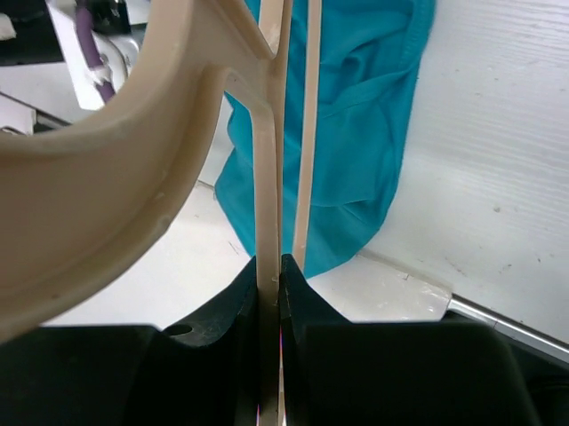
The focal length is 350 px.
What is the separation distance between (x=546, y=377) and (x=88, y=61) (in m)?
0.35

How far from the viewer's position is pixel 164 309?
0.47 m

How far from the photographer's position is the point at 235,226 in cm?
35.2

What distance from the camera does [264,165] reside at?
10.0cm

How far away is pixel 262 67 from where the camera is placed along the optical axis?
0.10 m

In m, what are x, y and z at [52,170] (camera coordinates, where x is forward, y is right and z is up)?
(0.046, -0.031, 0.006)

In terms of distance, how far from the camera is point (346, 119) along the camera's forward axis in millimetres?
260

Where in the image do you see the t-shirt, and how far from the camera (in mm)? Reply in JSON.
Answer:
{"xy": [356, 133], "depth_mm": 261}

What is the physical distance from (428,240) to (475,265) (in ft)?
0.12

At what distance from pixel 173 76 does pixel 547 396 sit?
0.29 meters

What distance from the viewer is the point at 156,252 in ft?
1.47

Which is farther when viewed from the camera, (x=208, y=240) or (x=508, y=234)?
(x=208, y=240)

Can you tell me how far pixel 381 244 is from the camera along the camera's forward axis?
0.964 ft

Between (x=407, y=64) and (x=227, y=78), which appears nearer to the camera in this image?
(x=227, y=78)

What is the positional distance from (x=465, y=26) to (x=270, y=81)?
19.7 cm

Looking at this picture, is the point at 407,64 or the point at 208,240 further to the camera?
the point at 208,240

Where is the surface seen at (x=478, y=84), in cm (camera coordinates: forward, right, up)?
(23.2, 12.9, 8.7)

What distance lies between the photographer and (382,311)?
0.31 metres

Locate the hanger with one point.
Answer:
(107, 169)
